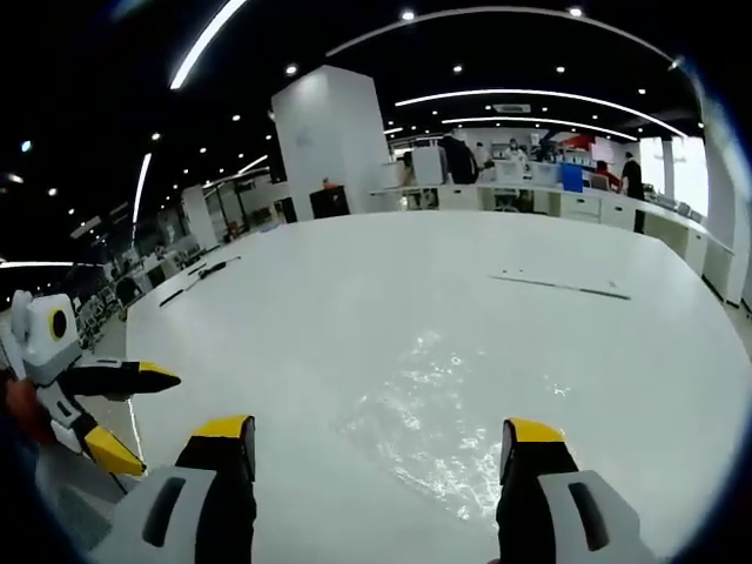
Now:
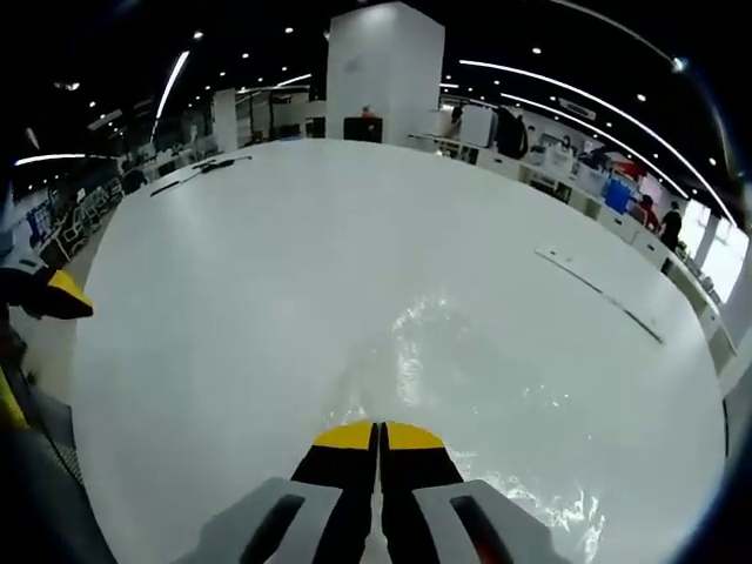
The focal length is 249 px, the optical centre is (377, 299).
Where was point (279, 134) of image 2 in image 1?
[252, 221]
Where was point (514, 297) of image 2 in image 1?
[471, 320]
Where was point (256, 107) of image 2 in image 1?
[224, 198]
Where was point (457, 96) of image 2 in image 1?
[404, 138]
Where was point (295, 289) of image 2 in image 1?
[316, 360]
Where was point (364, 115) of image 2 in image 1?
[326, 187]
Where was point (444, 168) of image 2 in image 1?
[406, 223]
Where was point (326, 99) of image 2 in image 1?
[287, 179]
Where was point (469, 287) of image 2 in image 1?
[435, 324]
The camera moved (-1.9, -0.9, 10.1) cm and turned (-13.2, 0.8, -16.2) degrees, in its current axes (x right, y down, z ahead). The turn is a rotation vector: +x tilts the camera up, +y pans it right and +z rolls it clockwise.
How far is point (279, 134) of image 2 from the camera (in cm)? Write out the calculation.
Same point in image 1: (252, 221)
Lens distortion: too large to triangulate
Depth by eye ~ 417.0 cm
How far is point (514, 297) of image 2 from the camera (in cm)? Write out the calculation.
Same point in image 1: (471, 320)
Lens distortion: too large to triangulate
Depth by eye ~ 23.2 cm
